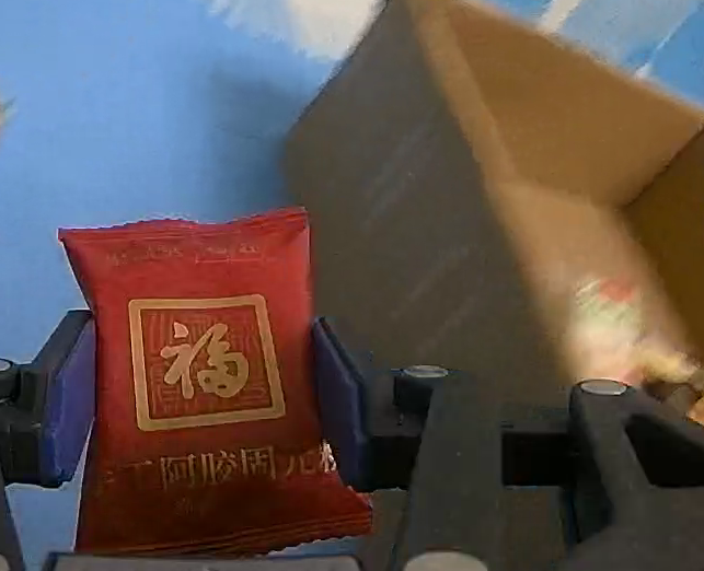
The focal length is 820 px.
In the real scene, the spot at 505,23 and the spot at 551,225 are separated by 14.8 centimeters, point to point.
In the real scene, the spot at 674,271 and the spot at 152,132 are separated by 36.4 centimeters, point to point.
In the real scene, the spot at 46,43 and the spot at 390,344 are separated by 24.7 centimeters, point to point.
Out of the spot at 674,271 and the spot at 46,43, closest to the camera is the spot at 46,43.
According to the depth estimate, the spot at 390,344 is 33.6 centimeters from the camera.
